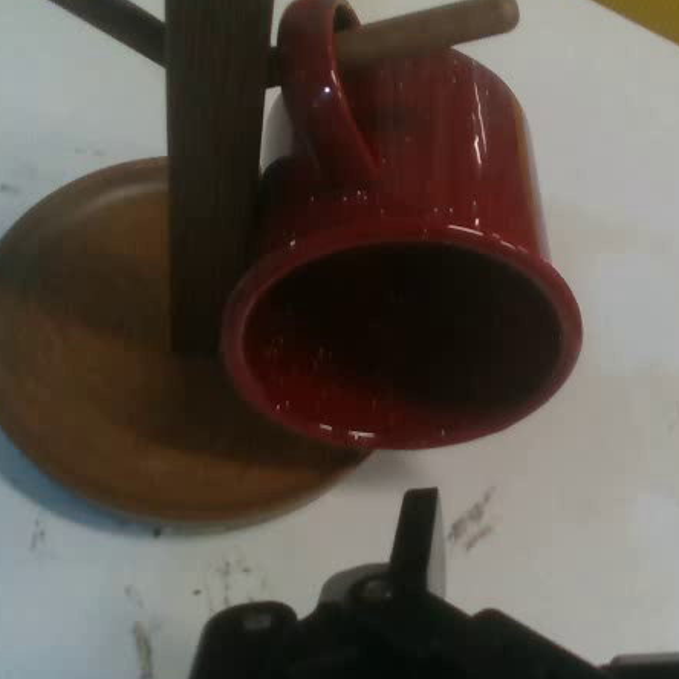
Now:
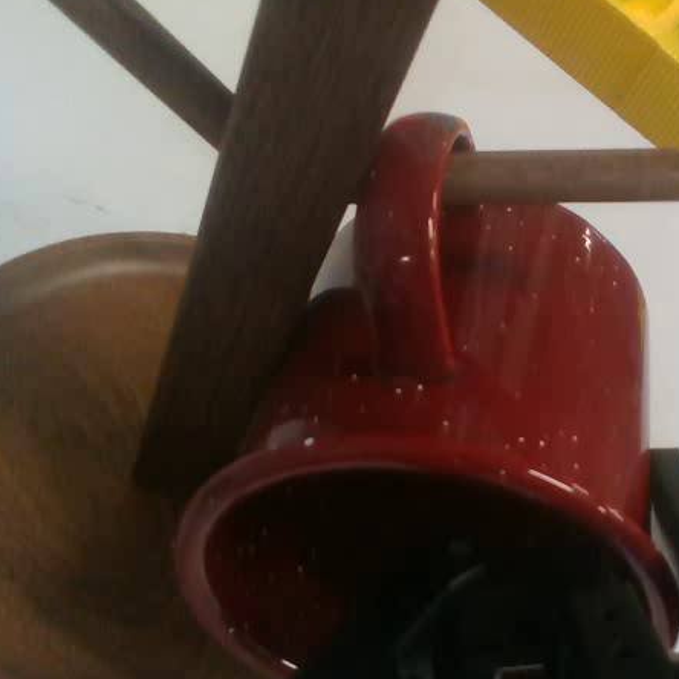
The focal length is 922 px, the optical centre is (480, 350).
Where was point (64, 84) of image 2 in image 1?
[45, 54]
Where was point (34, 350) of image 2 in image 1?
[74, 267]
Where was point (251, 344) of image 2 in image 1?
[221, 215]
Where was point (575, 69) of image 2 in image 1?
out of view
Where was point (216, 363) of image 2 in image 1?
[201, 235]
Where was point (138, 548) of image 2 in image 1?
[188, 396]
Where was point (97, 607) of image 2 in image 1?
[167, 441]
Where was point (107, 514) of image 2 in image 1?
[159, 376]
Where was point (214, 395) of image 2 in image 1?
[208, 262]
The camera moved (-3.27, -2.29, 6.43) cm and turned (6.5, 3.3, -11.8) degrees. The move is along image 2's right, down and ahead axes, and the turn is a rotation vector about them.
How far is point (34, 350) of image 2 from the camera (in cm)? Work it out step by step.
In image 1: (74, 267)
Lens distortion: small
With the camera's turn undone = (74, 267) rotated by (-6.5, -3.3, 11.8) degrees = (29, 282)
Disparity in y = 282 - 350 = -68 px
Pixels from centre = 282 - 350 = -68 px
Depth = (focal length * move down - pixels from centre * move ahead) / disparity = (922 * (-2.29) - (-68) * 6.43) / (-68) = (-2111.38 - (-437.24)) / (-68) = -1674.14 / (-68) = 24.6 cm
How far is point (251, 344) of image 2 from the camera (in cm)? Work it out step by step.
In image 1: (221, 215)
Lens distortion: small
With the camera's turn undone = (221, 215) rotated by (-6.5, -3.3, 11.8) degrees = (190, 263)
Disparity in y = 263 - 344 = -81 px
Pixels from centre = 263 - 350 = -87 px
Depth = (focal length * move down - pixels from centre * move ahead) / disparity = (922 * (-2.29) - (-87) * 6.43) / (-81) = (-2111.38 - (-559.41)) / (-81) = -1551.97 / (-81) = 19.2 cm
